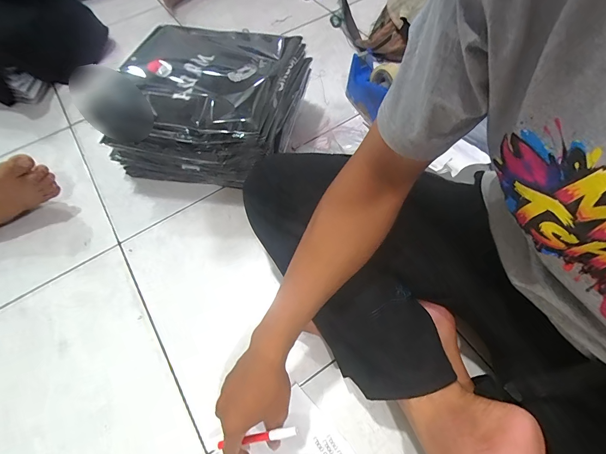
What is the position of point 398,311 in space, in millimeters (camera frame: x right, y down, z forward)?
(122, 108, 414)

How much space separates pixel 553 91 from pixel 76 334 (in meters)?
0.679

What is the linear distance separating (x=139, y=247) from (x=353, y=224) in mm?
450

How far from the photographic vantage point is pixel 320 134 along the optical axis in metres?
0.728

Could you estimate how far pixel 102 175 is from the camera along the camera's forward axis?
2.342 ft

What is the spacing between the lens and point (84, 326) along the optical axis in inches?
21.06

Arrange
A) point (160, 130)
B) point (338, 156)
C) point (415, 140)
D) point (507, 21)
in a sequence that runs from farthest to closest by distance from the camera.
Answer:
1. point (160, 130)
2. point (338, 156)
3. point (415, 140)
4. point (507, 21)

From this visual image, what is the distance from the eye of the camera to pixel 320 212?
0.370m

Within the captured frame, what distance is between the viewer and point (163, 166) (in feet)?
2.102

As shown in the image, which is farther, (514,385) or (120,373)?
(120,373)

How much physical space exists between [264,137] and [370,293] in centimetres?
28.3

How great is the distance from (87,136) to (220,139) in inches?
18.16

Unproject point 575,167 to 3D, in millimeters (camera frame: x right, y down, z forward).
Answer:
(188, -41, 223)

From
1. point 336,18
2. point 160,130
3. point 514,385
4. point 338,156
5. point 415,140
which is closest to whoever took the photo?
point 415,140

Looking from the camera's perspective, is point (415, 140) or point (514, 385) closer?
point (415, 140)

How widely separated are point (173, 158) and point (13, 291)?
0.371 metres

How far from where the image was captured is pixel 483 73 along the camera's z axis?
0.241 meters

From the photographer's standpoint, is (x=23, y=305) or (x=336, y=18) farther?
(x=336, y=18)

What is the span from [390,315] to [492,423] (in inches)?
5.82

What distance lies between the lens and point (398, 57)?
2.676ft

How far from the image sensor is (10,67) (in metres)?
0.749

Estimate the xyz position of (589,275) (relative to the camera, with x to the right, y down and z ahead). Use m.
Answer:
(0.227, 0.039, 0.256)

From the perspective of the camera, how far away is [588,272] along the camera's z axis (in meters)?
0.257
